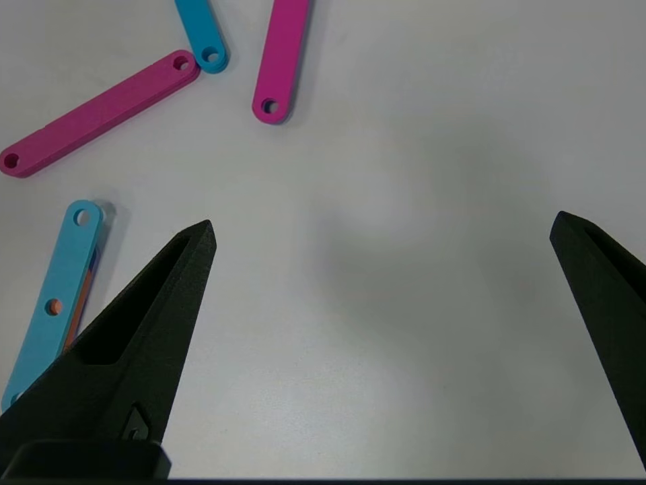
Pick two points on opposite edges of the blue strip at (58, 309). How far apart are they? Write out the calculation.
Real size ≈ 2.1 cm
Opposite edges: (36, 302), (72, 314)
Apparent size = sqrt((72 - 36)^2 + (314 - 302)^2) = 38 px
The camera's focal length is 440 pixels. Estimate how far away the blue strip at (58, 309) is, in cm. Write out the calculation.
Depth = focal length * real size / apparent size = 440 * 2.1 / 38 = 24.3 cm
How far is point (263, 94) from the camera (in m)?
0.242
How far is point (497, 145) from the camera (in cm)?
24.6
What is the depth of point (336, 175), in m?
0.247
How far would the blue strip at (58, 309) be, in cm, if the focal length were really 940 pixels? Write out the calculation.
Depth = focal length * real size / apparent size = 940 * 2.1 / 38 = 51.9 cm
